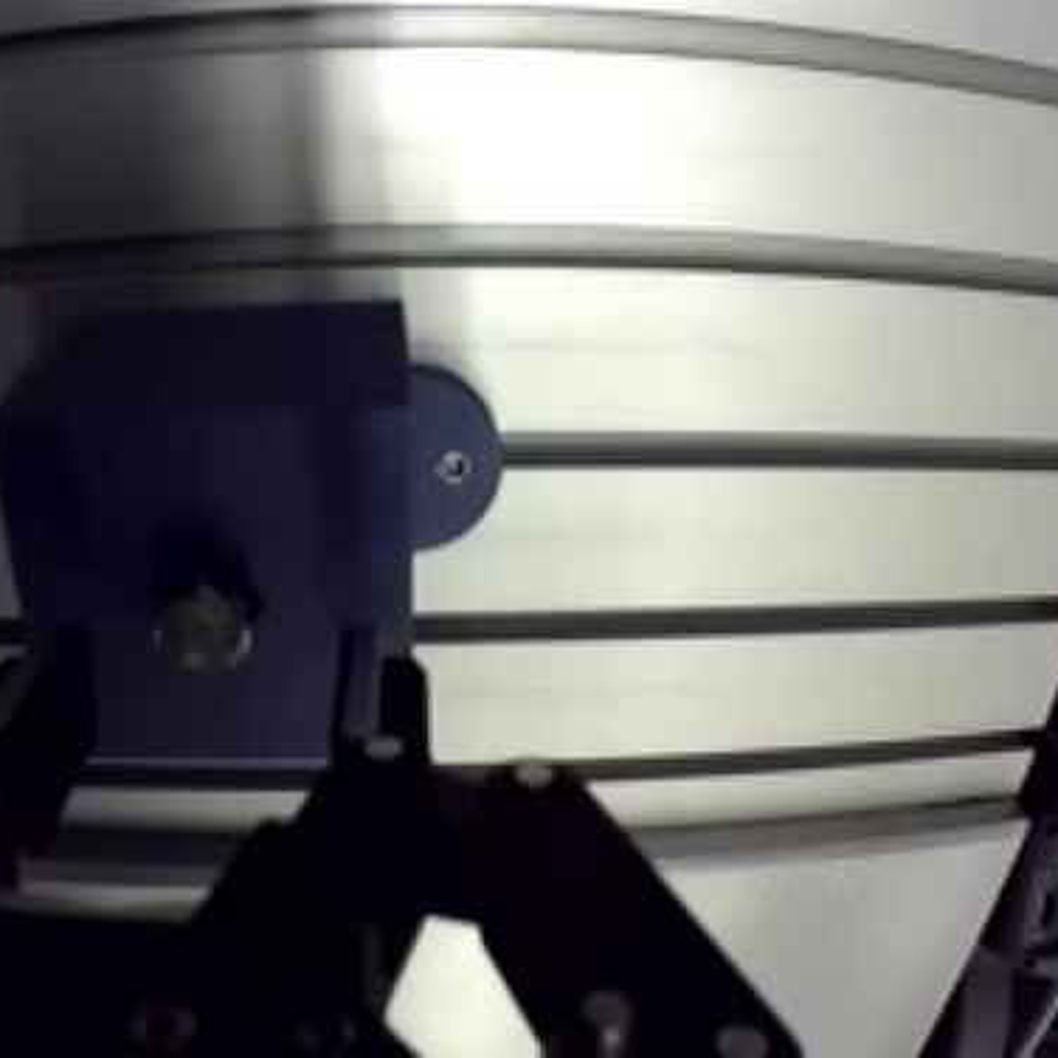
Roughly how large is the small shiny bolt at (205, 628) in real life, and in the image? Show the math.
True size ~ 1.7 cm
Endpoints: (156, 628), (251, 628)
Apparent size = 251 - 156 = 95 px
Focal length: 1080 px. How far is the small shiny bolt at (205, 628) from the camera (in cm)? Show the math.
Distance = focal length * true size / apparent size = 1080 * 1.7 / 95 = 19.3 cm
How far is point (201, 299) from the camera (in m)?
0.238
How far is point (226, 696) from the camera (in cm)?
20.2
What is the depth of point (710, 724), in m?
0.299
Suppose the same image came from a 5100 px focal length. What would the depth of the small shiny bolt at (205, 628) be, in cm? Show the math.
Distance = focal length * true size / apparent size = 5100 * 1.7 / 95 = 91.3 cm
